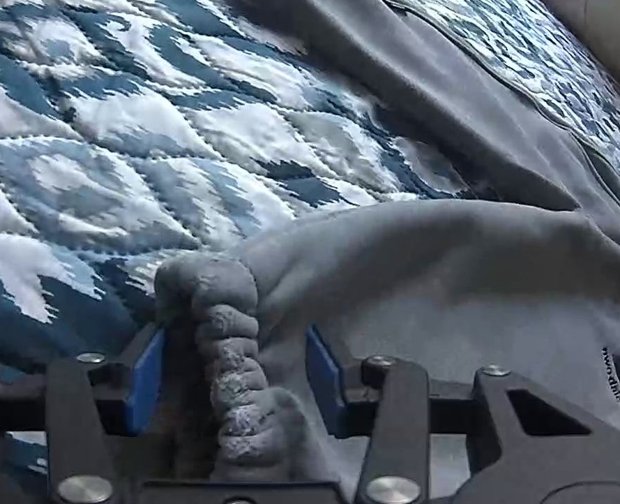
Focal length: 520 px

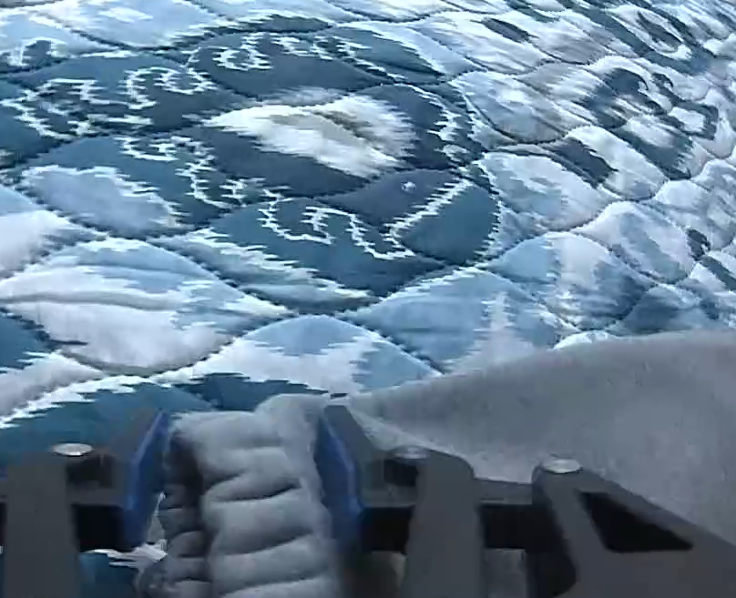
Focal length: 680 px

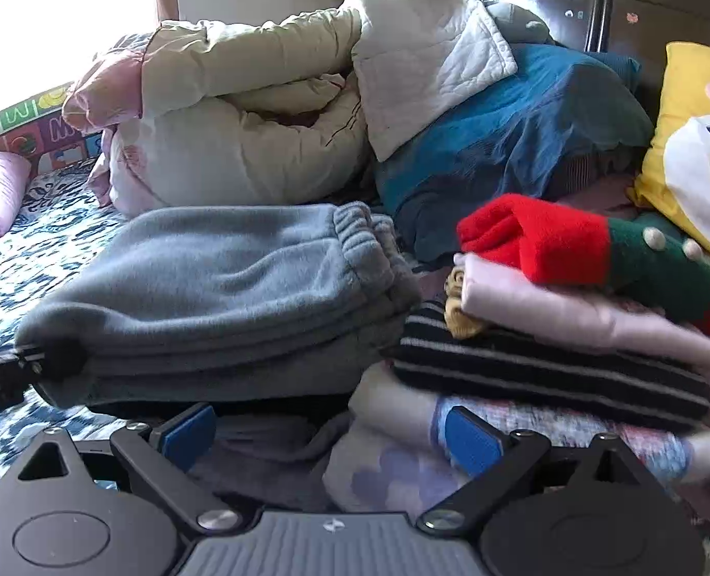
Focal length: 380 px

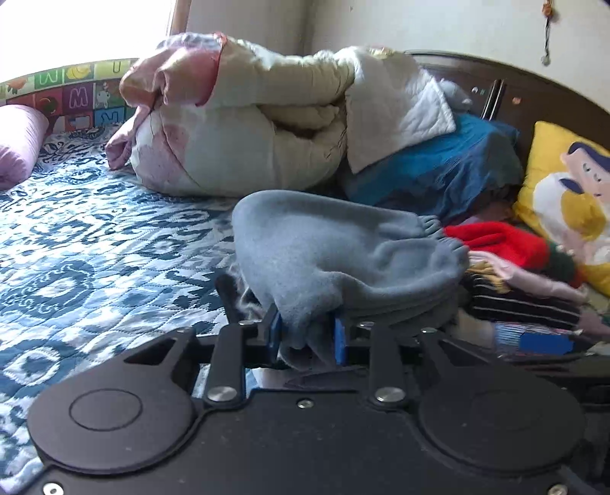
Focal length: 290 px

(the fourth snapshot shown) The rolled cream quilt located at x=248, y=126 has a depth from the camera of 529 millimetres.
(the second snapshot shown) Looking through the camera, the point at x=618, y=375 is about 201 millimetres away.
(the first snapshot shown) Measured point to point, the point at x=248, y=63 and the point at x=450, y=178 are 142 millimetres apart.
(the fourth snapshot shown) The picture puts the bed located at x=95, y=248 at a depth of 414 millimetres.
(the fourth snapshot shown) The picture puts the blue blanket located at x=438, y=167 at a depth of 570 millimetres.
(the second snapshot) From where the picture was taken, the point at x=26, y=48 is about 226 millimetres away.
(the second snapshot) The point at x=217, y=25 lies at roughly 270 millimetres from the camera.
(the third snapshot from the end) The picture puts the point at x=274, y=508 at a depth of 139 millimetres.
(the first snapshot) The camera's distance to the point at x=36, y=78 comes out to 187 millimetres.
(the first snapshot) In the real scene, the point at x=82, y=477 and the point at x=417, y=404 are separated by 56 millimetres, point to point.
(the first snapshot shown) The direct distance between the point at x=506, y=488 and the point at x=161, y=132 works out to 189 millimetres.
